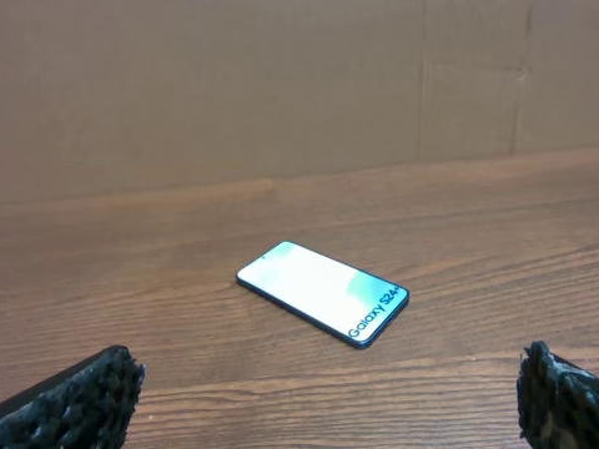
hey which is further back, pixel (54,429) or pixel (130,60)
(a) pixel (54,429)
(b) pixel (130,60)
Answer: b
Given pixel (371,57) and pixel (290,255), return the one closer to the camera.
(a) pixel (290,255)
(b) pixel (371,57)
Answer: a
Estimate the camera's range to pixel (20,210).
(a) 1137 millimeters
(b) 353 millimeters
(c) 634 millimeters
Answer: c
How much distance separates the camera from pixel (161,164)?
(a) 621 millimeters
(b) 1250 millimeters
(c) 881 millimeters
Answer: a
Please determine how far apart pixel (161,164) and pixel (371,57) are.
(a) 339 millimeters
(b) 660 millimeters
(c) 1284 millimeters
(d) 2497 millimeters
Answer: a
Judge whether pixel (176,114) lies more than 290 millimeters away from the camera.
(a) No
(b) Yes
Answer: b
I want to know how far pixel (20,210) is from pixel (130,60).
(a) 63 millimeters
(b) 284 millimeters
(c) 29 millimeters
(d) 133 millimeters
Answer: b
